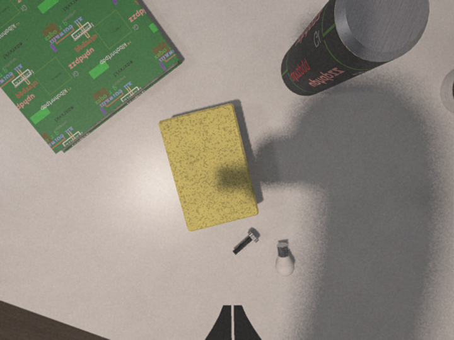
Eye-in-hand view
The displacement from the fingertips to the can in the end-effector frame is 7 centimeters right, 13 centimeters up and 5 centimeters forward.
The displacement from the fingertips to the book in the end-effector frame is 14 centimeters left, 15 centimeters up and 15 centimeters forward.
The displacement from the fingertips to the sponge in the end-effector frame is 2 centimeters left, 5 centimeters up and 14 centimeters forward.
The displacement from the fingertips to the point at x=328, y=34 in the end-effector frame is 6 centimeters right, 14 centimeters up and 6 centimeters forward.
The displacement from the fingertips to the point at x=256, y=157 in the end-effector frame is 3 centimeters right, 5 centimeters up and 18 centimeters forward.
Counting only the direction the gripper points, the bulb is ahead of the jaw tips by 16 centimeters.
The separation between the fingertips and the bolt measures 17 centimeters.
